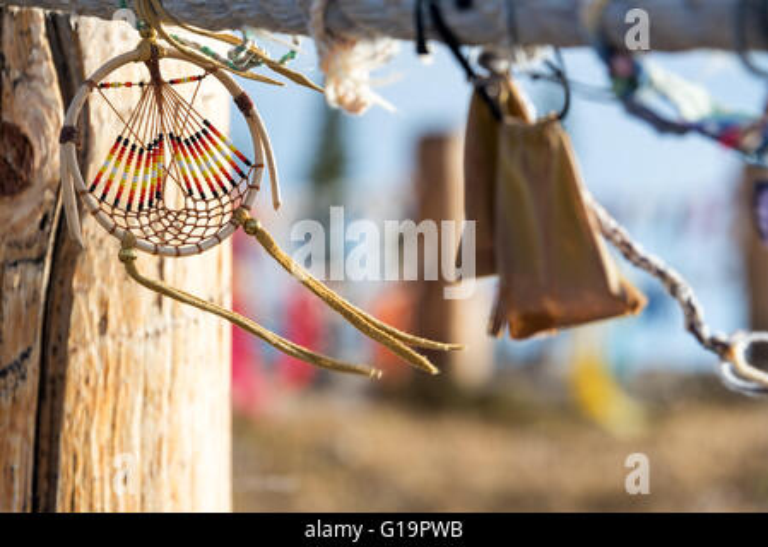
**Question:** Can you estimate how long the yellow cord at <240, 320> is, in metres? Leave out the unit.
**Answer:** 0.117

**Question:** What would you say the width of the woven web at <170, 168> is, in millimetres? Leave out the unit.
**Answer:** 74

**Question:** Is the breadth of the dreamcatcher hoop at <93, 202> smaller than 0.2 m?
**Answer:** Yes.

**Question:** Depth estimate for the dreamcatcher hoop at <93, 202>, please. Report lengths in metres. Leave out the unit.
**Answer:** 0.640

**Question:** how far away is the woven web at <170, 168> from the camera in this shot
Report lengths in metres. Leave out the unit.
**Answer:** 0.677

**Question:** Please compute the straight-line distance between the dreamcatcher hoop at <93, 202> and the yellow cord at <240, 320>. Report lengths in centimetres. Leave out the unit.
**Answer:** 8.2

